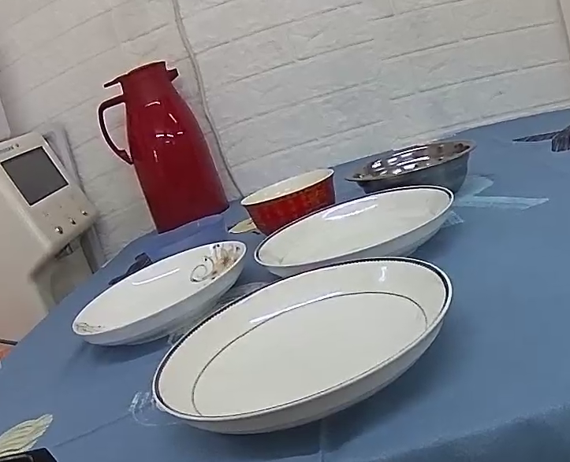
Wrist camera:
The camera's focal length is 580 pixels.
Could you estimate how far the surface at 330,300 is from the camera? Reply in plain English.

In camera coordinates, the surface at 330,300 has a depth of 395 mm.

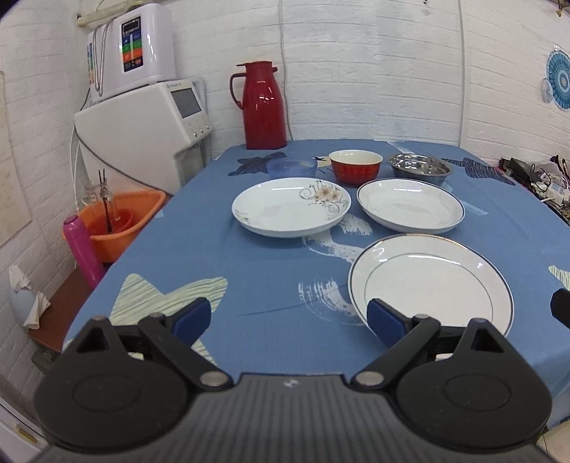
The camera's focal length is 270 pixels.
Could you estimate how far the surface at 117,157 is from the camera? Reply in plain English.

In camera coordinates, the surface at 117,157 has a depth of 705 mm.

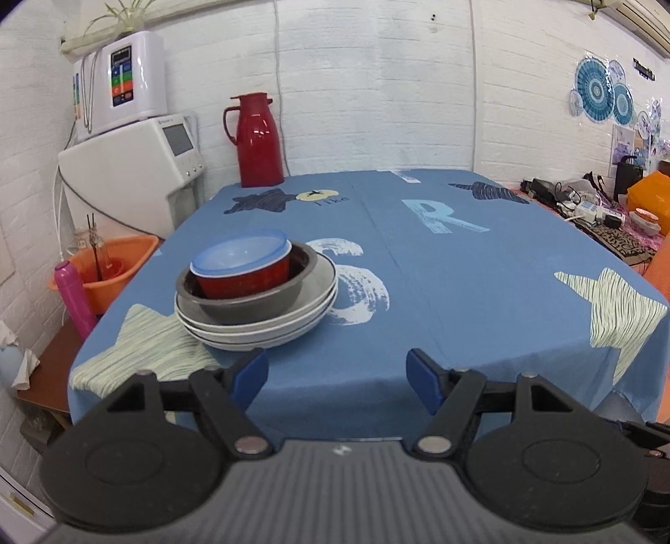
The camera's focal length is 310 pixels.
Could you estimate how far the surface at 208,393 is from the camera? Reply in plain English.

In camera coordinates, the surface at 208,393 has a depth of 79 mm.

